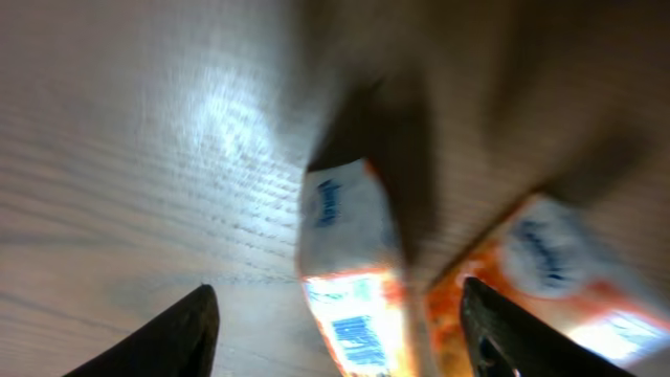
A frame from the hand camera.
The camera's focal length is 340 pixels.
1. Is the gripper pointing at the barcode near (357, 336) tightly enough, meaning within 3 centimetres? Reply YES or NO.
YES
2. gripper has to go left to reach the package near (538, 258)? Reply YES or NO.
NO
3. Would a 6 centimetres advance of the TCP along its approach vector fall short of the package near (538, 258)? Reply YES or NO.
NO
